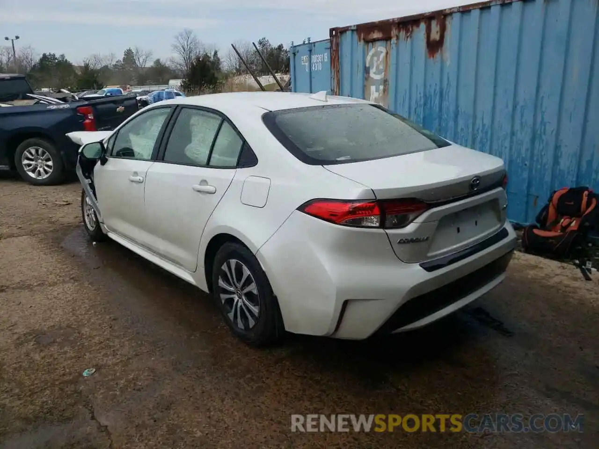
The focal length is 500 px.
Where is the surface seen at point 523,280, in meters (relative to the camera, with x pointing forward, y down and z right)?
(4.32, 0.48, 1.92)

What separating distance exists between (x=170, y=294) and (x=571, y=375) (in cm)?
292

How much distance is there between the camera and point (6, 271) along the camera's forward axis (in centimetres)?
473

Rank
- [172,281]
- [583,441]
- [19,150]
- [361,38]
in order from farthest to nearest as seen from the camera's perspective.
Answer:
[19,150]
[361,38]
[172,281]
[583,441]

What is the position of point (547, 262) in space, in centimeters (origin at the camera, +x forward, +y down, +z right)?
(472, 35, 232)

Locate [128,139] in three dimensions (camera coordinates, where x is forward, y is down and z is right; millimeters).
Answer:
(4375, -740, -1478)

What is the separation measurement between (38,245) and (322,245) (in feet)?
13.6

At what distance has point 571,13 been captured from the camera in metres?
4.88

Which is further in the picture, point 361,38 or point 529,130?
point 361,38

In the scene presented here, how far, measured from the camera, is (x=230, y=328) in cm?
338

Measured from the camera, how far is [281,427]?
2551 millimetres

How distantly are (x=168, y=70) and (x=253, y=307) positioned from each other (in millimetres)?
58887

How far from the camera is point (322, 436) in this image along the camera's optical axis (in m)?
2.49

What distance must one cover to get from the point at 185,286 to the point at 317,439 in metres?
2.20

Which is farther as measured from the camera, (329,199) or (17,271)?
(17,271)

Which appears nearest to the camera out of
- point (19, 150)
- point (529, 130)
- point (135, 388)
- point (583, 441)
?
point (583, 441)

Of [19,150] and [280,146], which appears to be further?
[19,150]

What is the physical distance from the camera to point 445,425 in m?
2.54

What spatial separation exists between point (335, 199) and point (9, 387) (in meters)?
2.19

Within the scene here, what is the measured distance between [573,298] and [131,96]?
8.59 meters

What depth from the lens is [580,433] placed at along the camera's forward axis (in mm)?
2461

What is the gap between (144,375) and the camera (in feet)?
9.87

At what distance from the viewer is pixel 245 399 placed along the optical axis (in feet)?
9.08
